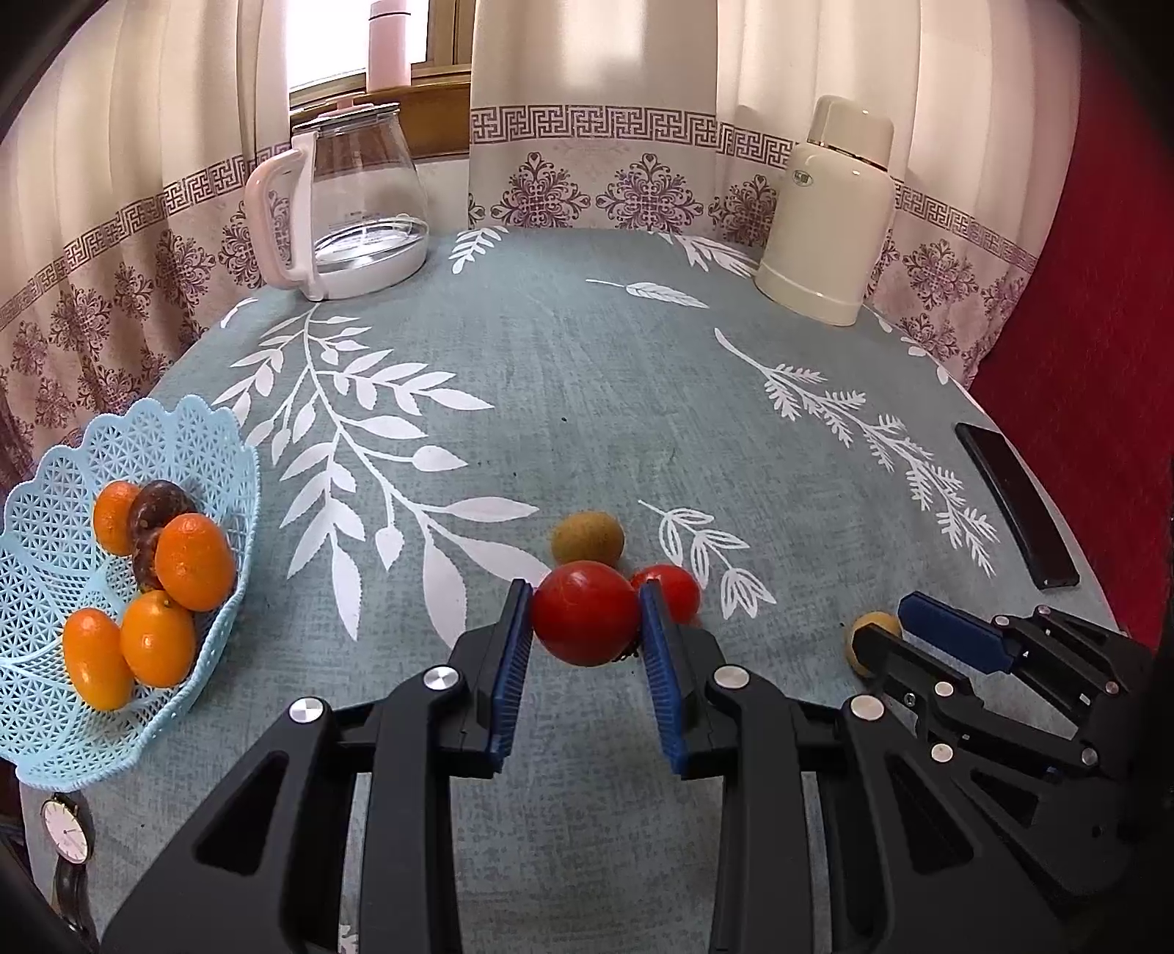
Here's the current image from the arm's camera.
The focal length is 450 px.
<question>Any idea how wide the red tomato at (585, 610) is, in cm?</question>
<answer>It measures about 2.8 cm.</answer>
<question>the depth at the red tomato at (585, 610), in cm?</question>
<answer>Depth: 11.2 cm.</answer>
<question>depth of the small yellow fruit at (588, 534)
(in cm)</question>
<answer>Looks like 17.6 cm.</answer>
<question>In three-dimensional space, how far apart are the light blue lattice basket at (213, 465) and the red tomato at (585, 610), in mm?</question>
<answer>About 200 mm apart.</answer>
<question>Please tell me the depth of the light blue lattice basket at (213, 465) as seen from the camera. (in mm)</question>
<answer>Its depth is about 172 mm.</answer>
